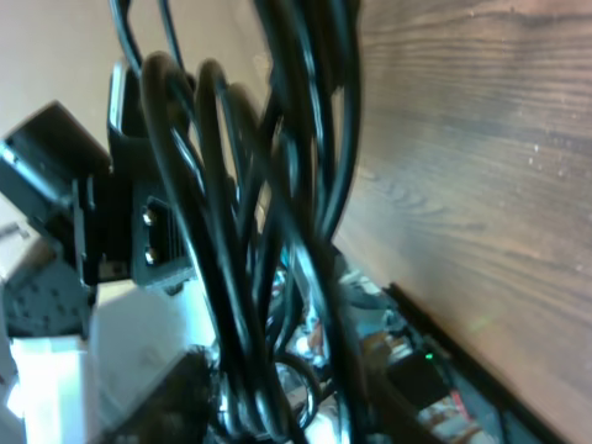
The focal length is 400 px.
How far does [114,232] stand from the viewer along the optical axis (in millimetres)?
227

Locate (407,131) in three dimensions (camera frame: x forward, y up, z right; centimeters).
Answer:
(37.2, 8.4, 10.2)

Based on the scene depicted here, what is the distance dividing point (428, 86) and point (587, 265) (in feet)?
0.540

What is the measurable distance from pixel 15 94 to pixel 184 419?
0.926 metres

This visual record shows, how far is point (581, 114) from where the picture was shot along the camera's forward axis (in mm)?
205

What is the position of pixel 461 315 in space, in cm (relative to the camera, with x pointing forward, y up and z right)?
(43.2, -9.9, 17.6)

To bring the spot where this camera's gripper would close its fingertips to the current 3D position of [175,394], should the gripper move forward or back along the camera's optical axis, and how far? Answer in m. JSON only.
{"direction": "back", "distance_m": 0.027}

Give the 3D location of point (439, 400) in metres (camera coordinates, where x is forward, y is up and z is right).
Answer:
(0.487, -0.215, 0.173)

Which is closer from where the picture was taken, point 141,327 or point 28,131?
point 28,131

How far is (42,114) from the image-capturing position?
25.5cm

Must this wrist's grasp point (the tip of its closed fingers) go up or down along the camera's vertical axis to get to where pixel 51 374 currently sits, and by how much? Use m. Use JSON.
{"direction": "down", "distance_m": 0.089}

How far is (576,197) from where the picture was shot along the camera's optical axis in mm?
230

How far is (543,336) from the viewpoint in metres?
0.314

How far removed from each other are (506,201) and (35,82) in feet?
2.814

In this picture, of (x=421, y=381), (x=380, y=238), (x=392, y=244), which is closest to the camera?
(x=421, y=381)

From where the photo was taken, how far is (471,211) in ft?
1.088

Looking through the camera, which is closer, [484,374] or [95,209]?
[95,209]

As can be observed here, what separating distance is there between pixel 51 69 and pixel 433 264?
2.568 ft

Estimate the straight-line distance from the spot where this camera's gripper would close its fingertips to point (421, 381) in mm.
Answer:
442

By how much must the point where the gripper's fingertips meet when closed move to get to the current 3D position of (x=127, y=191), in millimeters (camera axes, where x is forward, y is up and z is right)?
(127, 51, -91)

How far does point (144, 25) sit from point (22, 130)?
0.637 metres

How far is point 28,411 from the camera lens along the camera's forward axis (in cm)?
32.6

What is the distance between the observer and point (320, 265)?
8.6cm

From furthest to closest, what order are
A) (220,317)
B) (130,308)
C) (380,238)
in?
1. (130,308)
2. (380,238)
3. (220,317)

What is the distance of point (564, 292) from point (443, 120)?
14.8cm

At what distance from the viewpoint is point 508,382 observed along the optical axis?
39.9 cm

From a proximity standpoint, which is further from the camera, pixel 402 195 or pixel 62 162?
pixel 402 195
